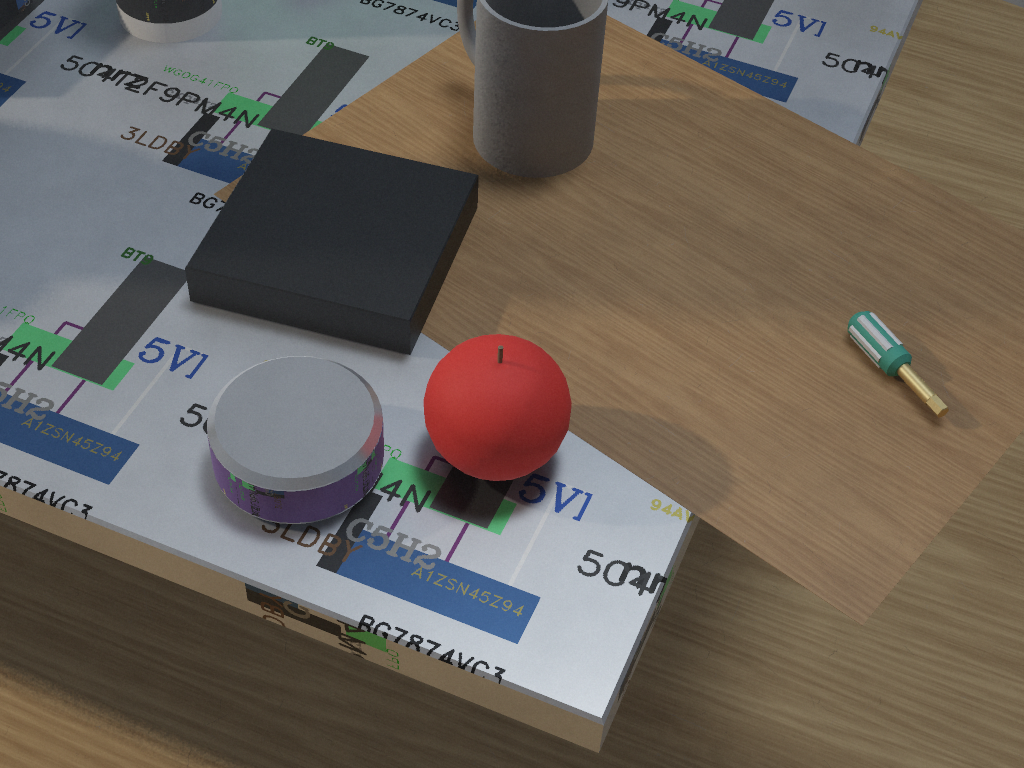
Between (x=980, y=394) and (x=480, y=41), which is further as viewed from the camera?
(x=480, y=41)

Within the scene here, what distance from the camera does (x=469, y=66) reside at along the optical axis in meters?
0.991

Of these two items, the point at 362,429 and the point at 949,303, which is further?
the point at 949,303

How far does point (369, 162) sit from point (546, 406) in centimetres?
22.8

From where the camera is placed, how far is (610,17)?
40.64 inches

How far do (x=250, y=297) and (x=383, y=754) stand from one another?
2.047ft

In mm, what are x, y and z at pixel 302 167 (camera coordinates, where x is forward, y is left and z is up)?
(880, 119, 123)

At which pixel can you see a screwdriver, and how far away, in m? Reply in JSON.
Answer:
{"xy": [891, 356], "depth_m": 0.818}

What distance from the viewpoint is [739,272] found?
0.877 meters

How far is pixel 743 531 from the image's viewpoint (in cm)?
75.8

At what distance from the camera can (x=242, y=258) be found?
830 millimetres

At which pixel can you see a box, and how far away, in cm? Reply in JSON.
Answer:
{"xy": [335, 240], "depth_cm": 84.2}

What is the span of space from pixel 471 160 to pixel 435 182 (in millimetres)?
61

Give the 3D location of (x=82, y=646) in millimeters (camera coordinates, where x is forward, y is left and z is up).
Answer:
(1389, 386, -236)

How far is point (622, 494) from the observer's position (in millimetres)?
770

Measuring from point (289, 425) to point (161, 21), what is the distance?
364mm

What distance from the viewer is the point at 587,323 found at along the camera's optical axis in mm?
846

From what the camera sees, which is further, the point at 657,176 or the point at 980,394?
the point at 657,176

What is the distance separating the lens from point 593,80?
89.0 cm
